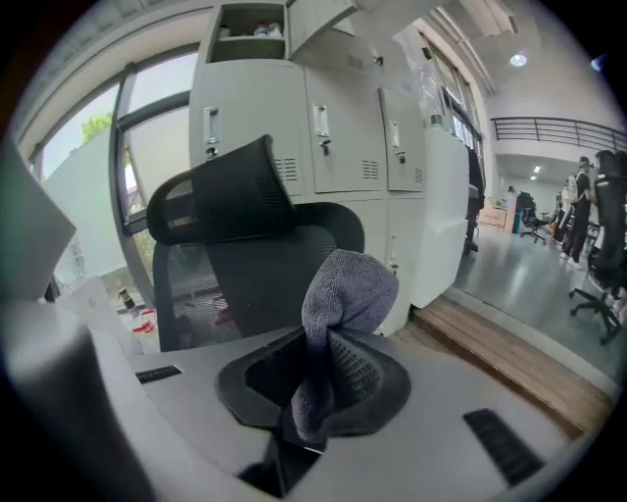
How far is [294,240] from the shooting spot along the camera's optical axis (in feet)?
0.749

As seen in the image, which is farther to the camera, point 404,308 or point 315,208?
point 404,308

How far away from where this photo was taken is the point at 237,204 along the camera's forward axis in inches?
7.85

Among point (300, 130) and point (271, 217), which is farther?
point (300, 130)

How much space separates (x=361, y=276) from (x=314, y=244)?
13.4 cm

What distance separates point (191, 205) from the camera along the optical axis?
0.727ft

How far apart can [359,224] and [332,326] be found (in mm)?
157

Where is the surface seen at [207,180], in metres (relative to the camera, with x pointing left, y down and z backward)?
(0.194, -0.125, -0.211)

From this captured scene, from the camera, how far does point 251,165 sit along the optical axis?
0.175 metres

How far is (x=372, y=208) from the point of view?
51.0 cm

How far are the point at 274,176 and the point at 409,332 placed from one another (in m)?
1.188

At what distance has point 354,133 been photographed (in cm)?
40.4

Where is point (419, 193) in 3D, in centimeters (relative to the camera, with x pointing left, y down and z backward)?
(-48.3, -27.8, -59.9)

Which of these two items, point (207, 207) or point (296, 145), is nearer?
point (207, 207)

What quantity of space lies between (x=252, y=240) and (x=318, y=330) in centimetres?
19.2

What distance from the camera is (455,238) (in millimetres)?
746

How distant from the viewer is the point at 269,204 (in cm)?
18.2
